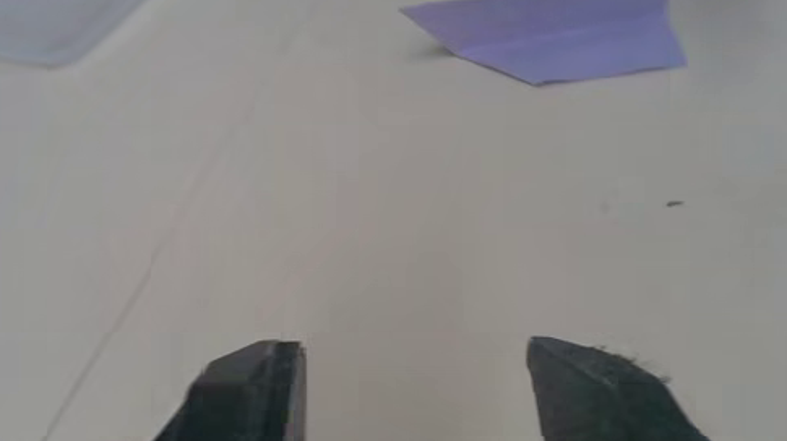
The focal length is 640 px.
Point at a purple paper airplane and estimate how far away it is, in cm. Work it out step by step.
Pixel: (554, 36)
Endpoints: (437, 41), (668, 5)
Apparent span = √((668 - 437)² + (41 - 5)²) = 234 px
Real span ≈ 12.4 cm
Distance = focal length · real span / apparent span = 640 · 12.4 / 234 = 33.9 cm
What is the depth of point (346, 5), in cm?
39.8
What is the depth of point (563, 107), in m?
0.310
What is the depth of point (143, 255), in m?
0.296
